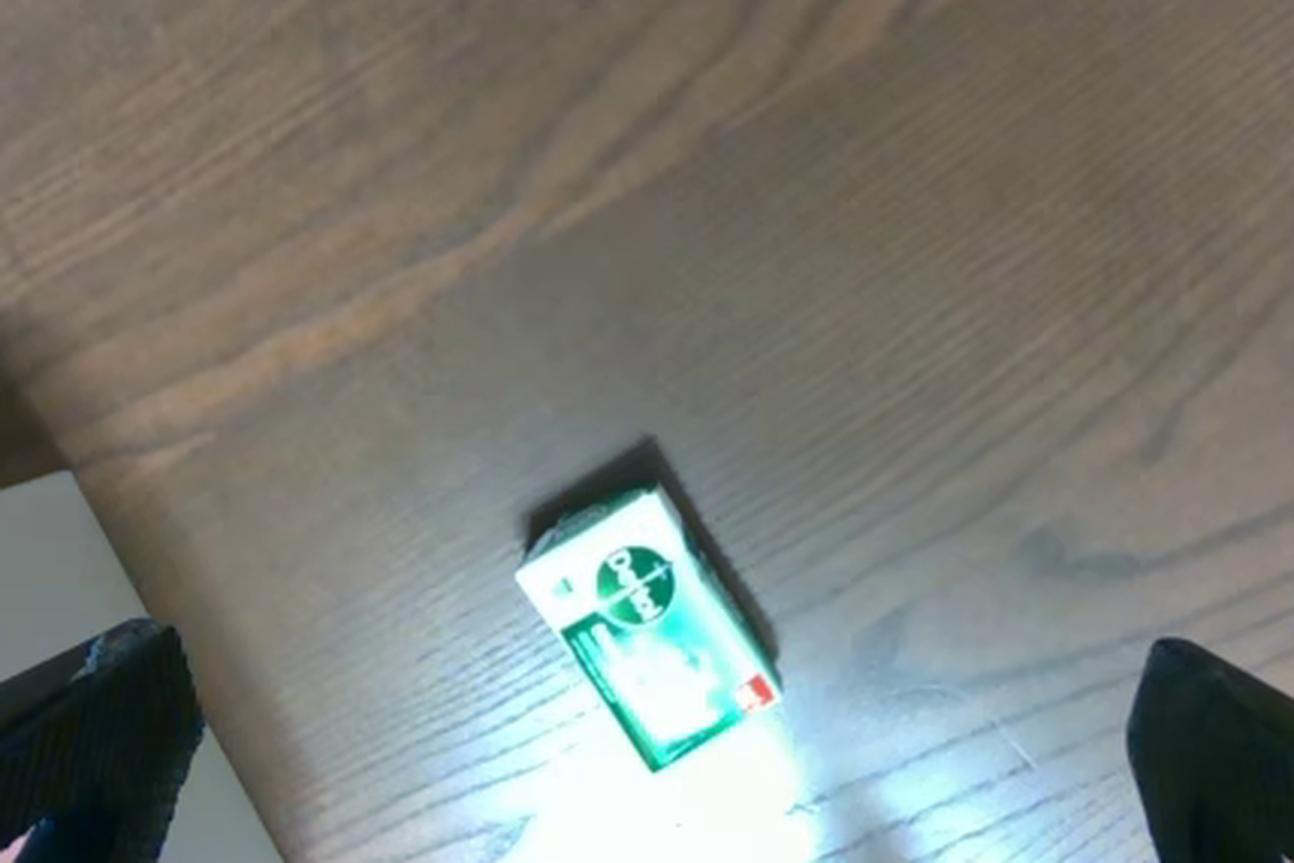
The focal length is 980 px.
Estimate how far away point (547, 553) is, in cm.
32.9
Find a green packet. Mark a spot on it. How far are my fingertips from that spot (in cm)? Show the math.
Where the fingertips would meet: at (646, 714), depth ≈ 9.5 cm
Green packet: at (628, 595), depth ≈ 32.8 cm
Forward = object depth - fingertip depth = 32.8 - 9.5 = 23.3 cm
Right of the fingertips ≈ -0.6 cm
Down from the fingertips ≈ 4.6 cm
Distance = sqrt(forward^2 + right^2 + down^2) = sqrt(23.3^2 + (-0.6)^2 + 4.6^2) = 23.8 cm
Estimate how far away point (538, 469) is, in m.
0.35
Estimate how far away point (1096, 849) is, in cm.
36.3
